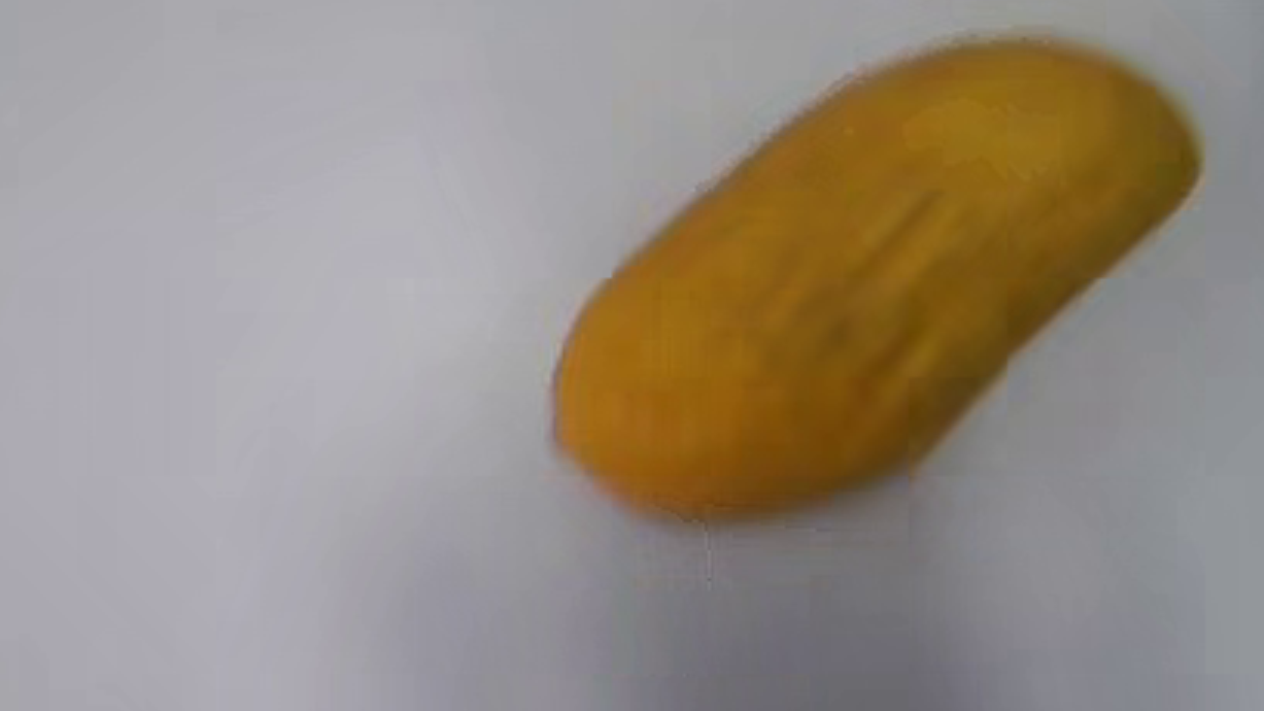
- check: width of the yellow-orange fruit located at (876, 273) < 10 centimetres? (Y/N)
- Y.
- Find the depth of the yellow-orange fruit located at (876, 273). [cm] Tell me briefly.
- The estimated depth of the yellow-orange fruit located at (876, 273) from the camera is 23.0 centimetres.
